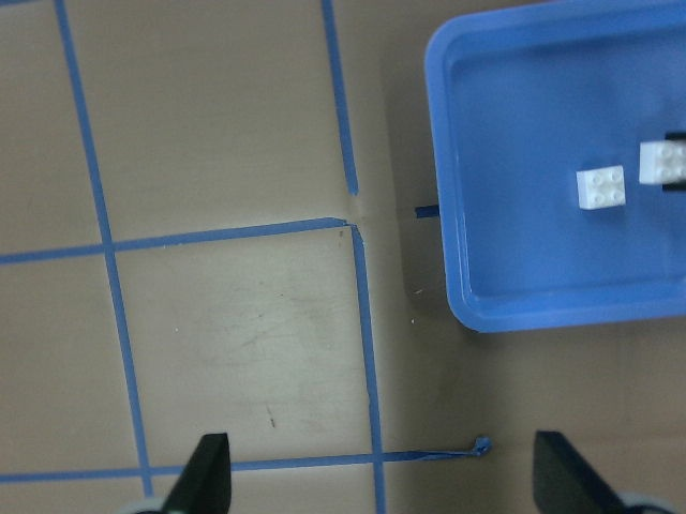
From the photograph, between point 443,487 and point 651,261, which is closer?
point 651,261

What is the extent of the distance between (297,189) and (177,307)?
168mm

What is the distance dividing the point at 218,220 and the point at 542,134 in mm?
318

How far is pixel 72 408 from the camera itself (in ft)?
1.66

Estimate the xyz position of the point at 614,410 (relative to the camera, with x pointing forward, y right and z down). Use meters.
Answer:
(0.493, 0.266, 0.154)

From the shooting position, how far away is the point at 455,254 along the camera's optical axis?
44.9 cm

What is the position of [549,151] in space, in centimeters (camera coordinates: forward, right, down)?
(46.4, 18.9, -9.8)

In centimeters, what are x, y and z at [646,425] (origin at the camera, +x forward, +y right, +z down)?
(49.4, 29.9, 17.0)

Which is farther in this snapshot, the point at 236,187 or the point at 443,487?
the point at 443,487

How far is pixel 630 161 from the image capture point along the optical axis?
464 millimetres

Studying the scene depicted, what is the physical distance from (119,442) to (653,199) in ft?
1.90

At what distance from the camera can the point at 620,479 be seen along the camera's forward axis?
0.50 m

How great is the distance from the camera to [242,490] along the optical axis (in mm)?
514

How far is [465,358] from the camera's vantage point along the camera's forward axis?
49.0 cm

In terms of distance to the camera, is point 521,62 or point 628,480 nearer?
point 521,62

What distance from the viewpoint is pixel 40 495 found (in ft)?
1.71

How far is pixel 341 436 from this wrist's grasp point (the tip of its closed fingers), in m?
0.37

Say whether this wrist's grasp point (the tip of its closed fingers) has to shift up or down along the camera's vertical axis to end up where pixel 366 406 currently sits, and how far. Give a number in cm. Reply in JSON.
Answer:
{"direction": "down", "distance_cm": 9.3}

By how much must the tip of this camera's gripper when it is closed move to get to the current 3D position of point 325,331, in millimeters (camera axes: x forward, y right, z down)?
(331, -34, 16)

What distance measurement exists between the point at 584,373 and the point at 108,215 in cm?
49.1

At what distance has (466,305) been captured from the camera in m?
0.45

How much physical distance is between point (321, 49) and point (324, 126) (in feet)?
0.23

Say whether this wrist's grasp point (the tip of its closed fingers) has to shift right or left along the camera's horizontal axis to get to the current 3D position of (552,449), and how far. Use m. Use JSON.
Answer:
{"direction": "right", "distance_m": 0.043}

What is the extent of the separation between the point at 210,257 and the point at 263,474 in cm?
23.1

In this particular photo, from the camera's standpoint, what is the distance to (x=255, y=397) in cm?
50.1
